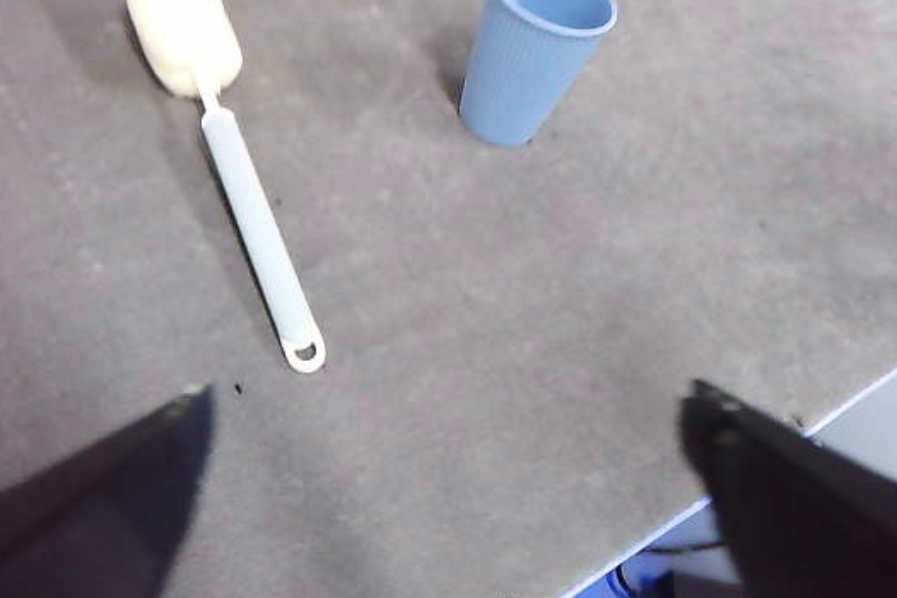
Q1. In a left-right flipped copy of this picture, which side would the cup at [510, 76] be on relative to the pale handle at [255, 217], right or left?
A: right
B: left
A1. B

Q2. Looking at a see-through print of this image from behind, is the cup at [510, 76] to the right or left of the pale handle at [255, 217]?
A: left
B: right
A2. A

